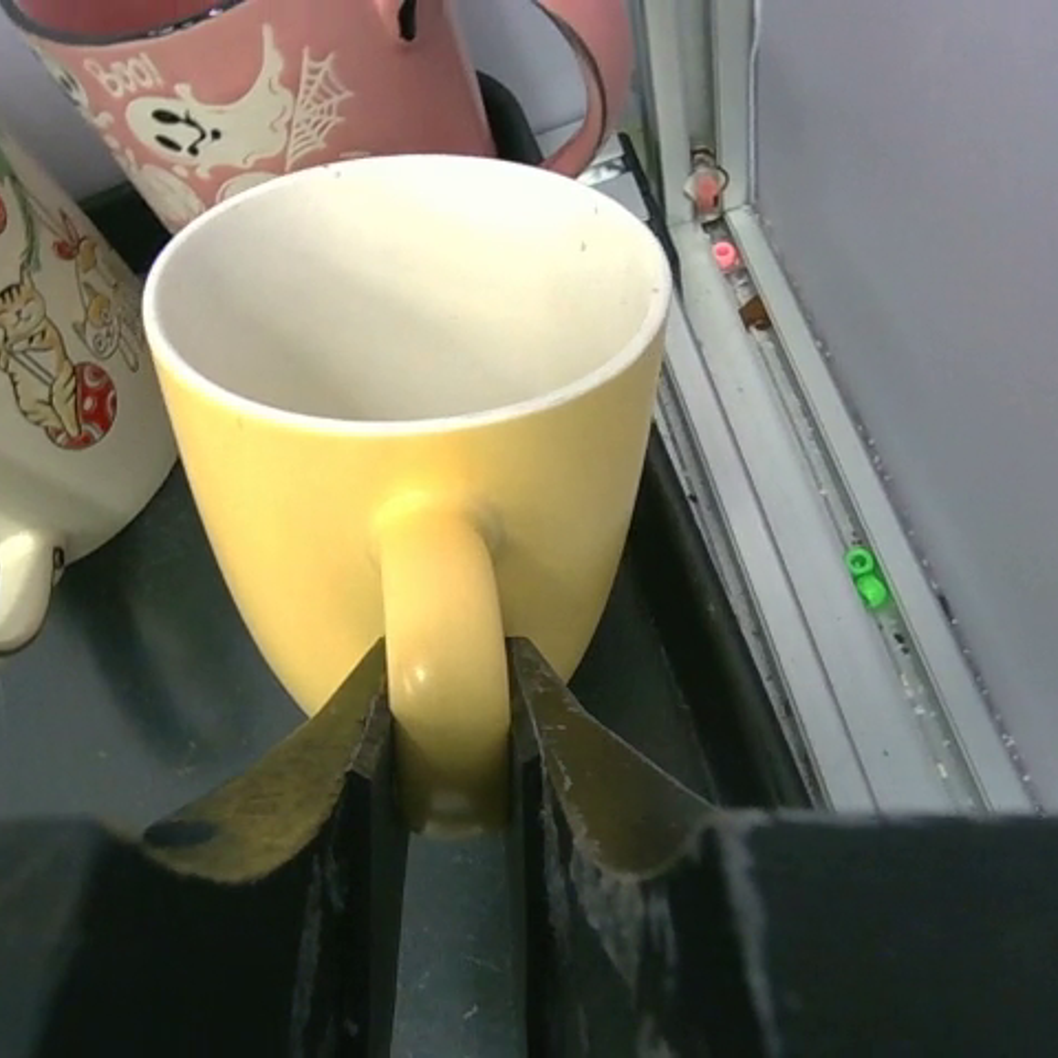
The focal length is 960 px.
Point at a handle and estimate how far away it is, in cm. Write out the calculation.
Position in the image: (448, 677)
Edges: (435, 507), (459, 831)
Apparent size = √((459 - 435)² + (831 - 507)²) = 325 px
True size ≈ 4.2 cm
Distance = focal length · true size / apparent size = 960 · 4.2 / 325 = 12.4 cm
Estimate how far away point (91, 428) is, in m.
0.25
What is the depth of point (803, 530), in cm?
27.2
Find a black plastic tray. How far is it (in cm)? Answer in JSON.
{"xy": [137, 706], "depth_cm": 24.9}
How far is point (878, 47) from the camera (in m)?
0.20
